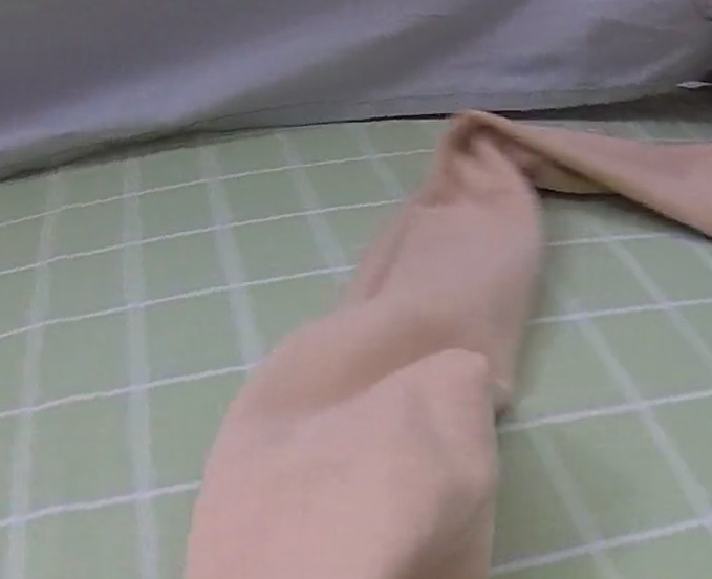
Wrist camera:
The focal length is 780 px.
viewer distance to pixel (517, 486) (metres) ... 0.214
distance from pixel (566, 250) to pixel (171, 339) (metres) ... 0.161
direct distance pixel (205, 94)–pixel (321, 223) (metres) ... 0.118
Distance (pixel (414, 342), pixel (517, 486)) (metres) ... 0.050
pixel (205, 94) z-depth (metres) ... 0.399
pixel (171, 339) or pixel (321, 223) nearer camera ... pixel (171, 339)
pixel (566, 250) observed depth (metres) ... 0.316
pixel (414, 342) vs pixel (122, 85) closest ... pixel (414, 342)
